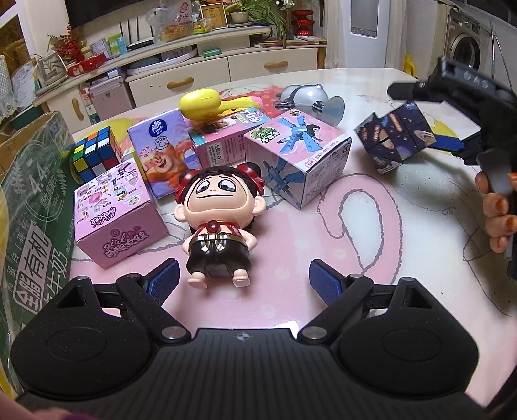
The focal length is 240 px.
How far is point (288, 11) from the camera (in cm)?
101.4
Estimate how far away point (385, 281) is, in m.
0.14
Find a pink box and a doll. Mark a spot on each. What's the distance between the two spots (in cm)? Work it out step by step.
Pink box: at (117, 219), depth ~ 15.2 cm
Doll: at (219, 200), depth ~ 14.8 cm
Difference in the image plane ~ 7.5 cm
Depth difference = 15.2 - 14.8 = 0.4 cm
Total distance = sqrt(difference in the image plane**2 + depth difference**2) = sqrt(7.5**2 + 0.4**2) = 7.5 cm
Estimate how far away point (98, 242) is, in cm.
15.4
